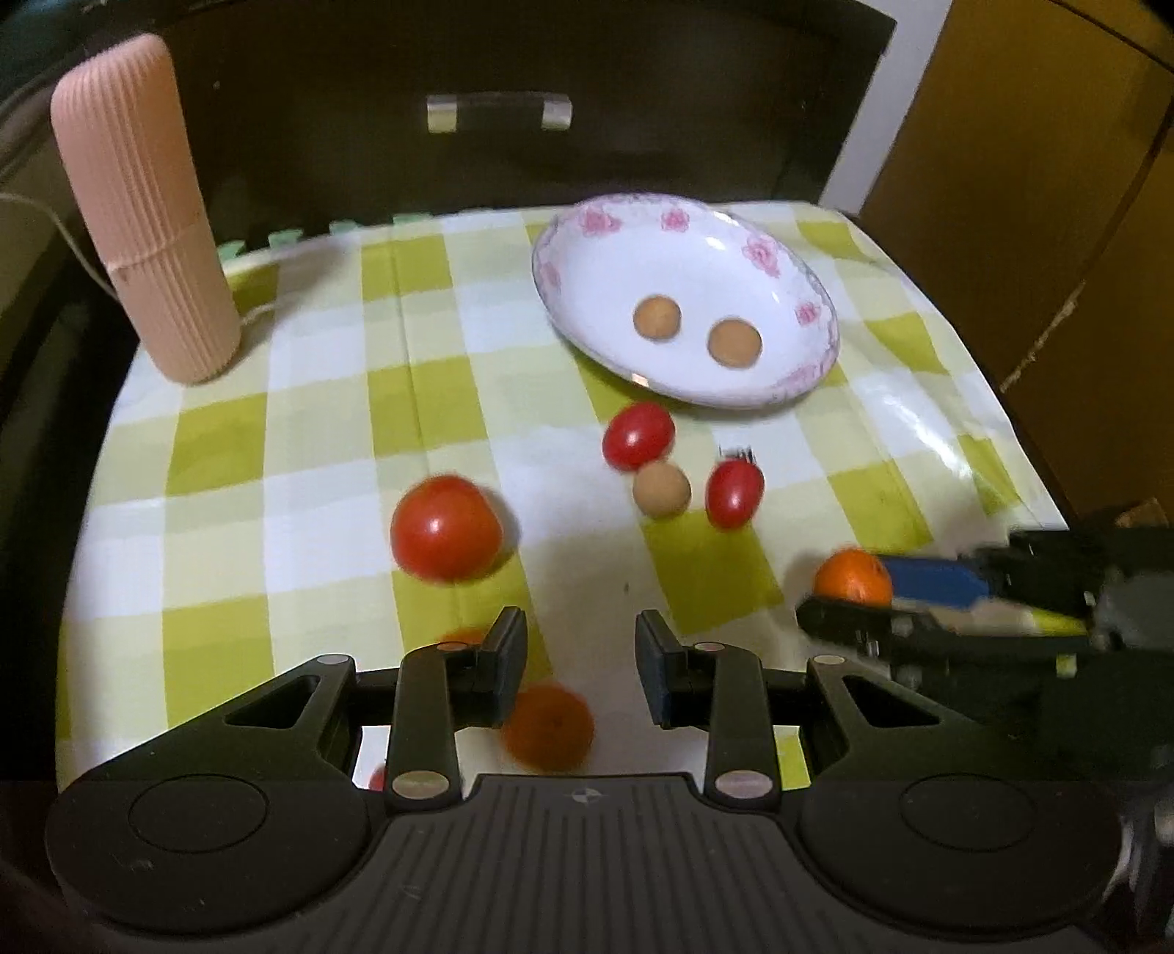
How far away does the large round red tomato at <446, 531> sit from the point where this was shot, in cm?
19.5 cm
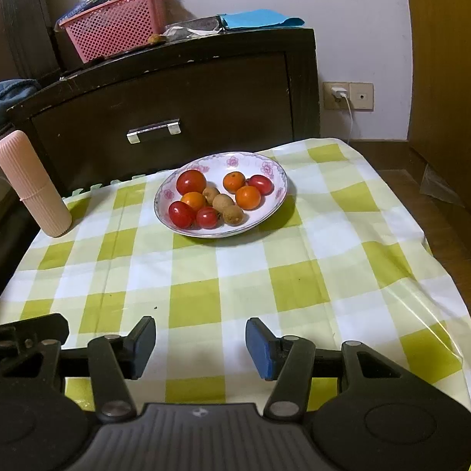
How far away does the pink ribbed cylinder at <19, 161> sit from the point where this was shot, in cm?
33.6 cm
